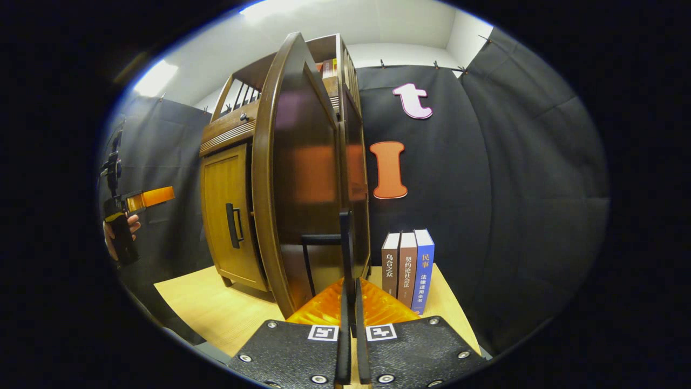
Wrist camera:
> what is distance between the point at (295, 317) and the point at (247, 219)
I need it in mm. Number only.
436
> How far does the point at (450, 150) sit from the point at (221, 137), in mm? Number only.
951
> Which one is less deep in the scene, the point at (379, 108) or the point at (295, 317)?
point at (295, 317)
